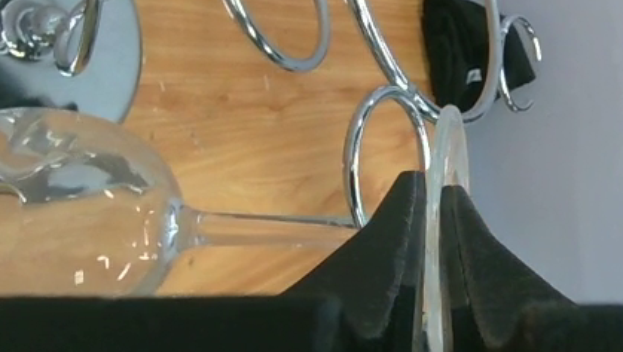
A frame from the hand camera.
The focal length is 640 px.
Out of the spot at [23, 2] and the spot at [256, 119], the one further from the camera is the spot at [256, 119].
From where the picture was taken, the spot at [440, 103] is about 771 millimetres away.
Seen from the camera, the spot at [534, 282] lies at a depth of 82 millimetres.
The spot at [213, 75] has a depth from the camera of 465 millimetres.
